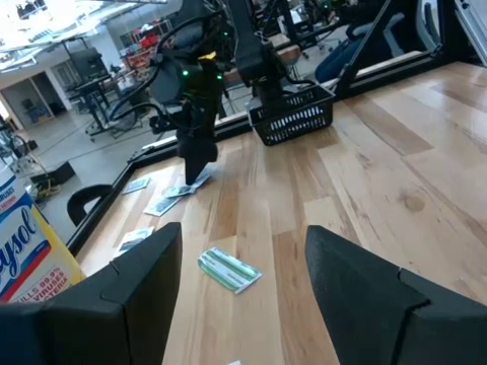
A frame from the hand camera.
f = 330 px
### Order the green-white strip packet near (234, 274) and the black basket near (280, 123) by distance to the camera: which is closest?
Going with the green-white strip packet.

